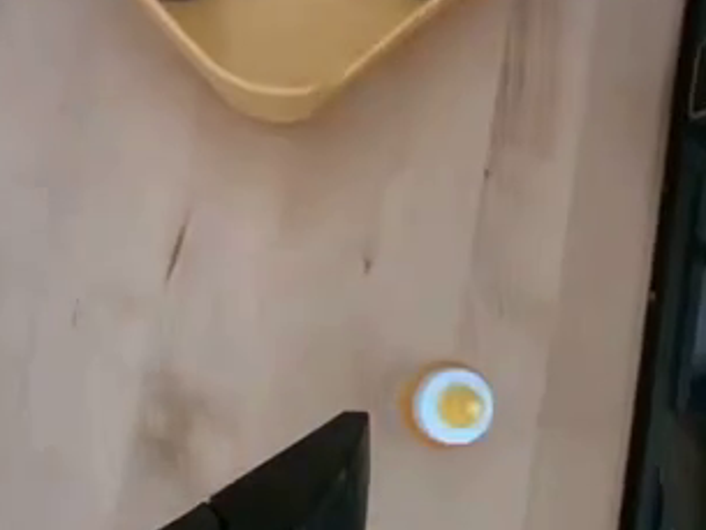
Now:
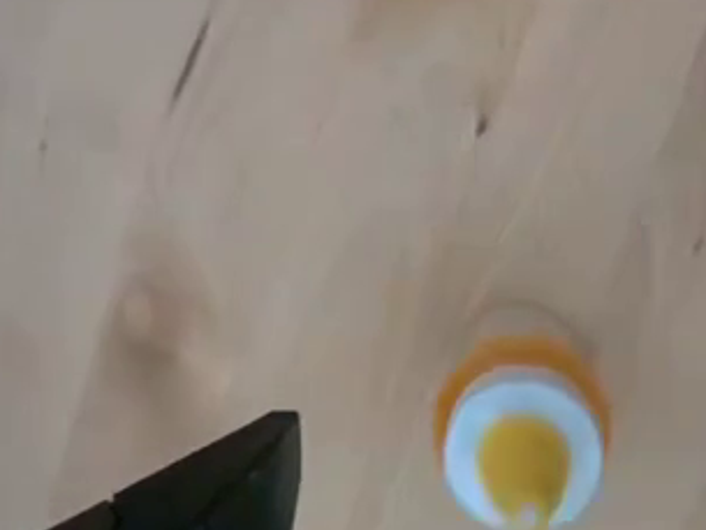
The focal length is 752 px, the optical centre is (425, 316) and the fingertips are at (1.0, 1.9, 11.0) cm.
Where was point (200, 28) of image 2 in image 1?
[179, 231]
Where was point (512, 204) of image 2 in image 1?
[394, 306]
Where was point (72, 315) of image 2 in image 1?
[106, 429]
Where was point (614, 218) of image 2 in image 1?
[453, 305]
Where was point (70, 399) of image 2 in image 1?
[110, 489]
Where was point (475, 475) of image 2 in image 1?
[438, 418]
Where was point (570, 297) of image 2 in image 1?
[439, 352]
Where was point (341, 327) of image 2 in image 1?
[301, 401]
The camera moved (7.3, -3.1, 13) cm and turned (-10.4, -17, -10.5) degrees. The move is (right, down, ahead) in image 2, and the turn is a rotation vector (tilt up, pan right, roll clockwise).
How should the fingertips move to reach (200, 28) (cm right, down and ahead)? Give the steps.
In image 1: (179, 231)
Lens distortion: small
Corrected for the turn = (179, 231) rotated by (10.4, 17, 10.5) degrees = (436, 72)
Disparity in x = 436 - 200 = 236 px
Pixels from centre = 436 - 425 = 11 px
Depth = (focal length * move right - pixels from centre * move ahead) / disparity = (752 * 7.3 - 11 * 13) / 236 = (5489.6 - 143) / 236 = 5346.6 / 236 = 22.7 cm
Right of the camera: about -6.9 cm
Down from the camera: about -8.8 cm
Offset = (right, down, depth) - fingertips = (-6.9, -8.8, 22.7) - (1.0, 1.9, 11.0) = (-7.9, -10.7, 11.7) cm
Is that point where the fingertips would close? no
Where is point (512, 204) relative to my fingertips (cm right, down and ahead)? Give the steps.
In image 1: (394, 306)
Lens distortion: small
Corrected for the turn = (394, 306) rotated by (10.4, 17, 10.5) degrees = (638, 180)
Disparity in x = 638 - 512 = 126 px
Pixels from centre = 638 - 425 = 213 px
Depth = (focal length * move right - pixels from centre * move ahead) / disparity = (752 * 7.3 - 213 * 13) / 126 = (5489.6 - 2769) / 126 = 2720.6 / 126 = 21.6 cm
Right of the camera = (x - centre x) * depth / focal length = (512 - 425) * 21.6 / 752 = 2.5 cm
Down from the camera = (y - centre y) * depth / focal length = (204 - 316) * 21.6 / 752 = -3.2 cm
Offset = (right, down, depth) - fingertips = (2.5, -3.2, 21.6) - (1.0, 1.9, 11.0) = (1.5, -5.1, 10.6) cm
Is that point where the fingertips would close? no
